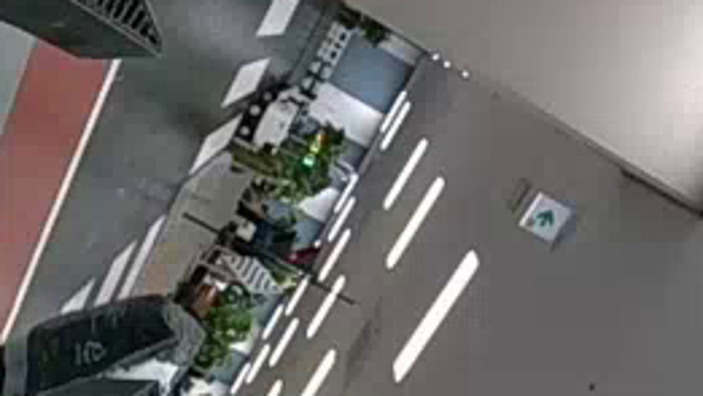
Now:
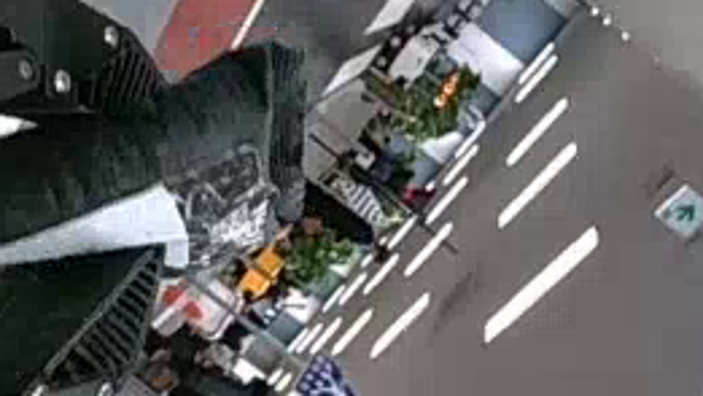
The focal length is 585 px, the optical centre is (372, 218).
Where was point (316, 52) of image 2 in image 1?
[176, 129]
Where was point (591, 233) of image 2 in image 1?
[470, 256]
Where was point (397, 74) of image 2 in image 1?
[262, 141]
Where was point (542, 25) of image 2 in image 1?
[392, 76]
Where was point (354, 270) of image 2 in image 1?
[255, 345]
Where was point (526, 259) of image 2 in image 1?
[419, 294]
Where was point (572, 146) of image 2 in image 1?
[439, 181]
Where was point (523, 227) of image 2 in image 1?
[410, 264]
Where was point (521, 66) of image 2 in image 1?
[380, 115]
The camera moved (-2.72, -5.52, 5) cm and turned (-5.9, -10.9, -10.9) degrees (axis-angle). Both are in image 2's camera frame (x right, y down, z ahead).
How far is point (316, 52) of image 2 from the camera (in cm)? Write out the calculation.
In image 1: (176, 129)
Lens distortion: small
With the camera's turn undone = (176, 129) rotated by (5.9, 10.9, 10.9) degrees = (315, 47)
Disparity in y = 47 - 52 = -5 px, too small to triangulate
Depth by eye ≈ 534.4 cm
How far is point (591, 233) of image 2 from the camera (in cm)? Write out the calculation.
In image 1: (470, 256)
Lens distortion: small
With the camera's turn undone = (470, 256) rotated by (5.9, 10.9, 10.9) degrees = (585, 226)
Disparity in y = 226 - 233 = -7 px, too small to triangulate
Depth by eye ≈ 456.8 cm
